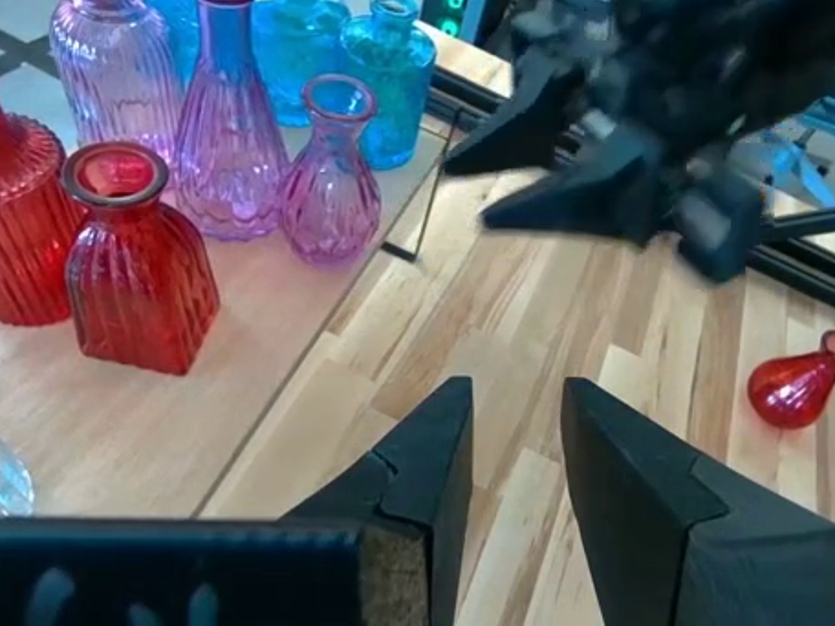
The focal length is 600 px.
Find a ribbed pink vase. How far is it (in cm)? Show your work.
Location: (330, 220)
Endpoints: (331, 75), (331, 262)
Apparent size = 262 - 75 = 187 px
True size ~ 10.8 cm
Depth = focal length * true size / apparent size = 600 * 10.8 / 187 = 34.7 cm
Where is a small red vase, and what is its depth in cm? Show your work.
Location: (790, 381)
Endpoints: (796, 355), (823, 409)
Apparent size = sqrt((823 - 796)**2 + (409 - 355)**2) = 60 px
True size ~ 5.6 cm
Depth = focal length * true size / apparent size = 600 * 5.6 / 60 = 56.0 cm
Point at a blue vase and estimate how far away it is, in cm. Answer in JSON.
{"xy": [387, 48], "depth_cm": 36.7}
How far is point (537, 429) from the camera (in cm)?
50.3
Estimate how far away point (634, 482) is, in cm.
7.2
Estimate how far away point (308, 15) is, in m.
0.383
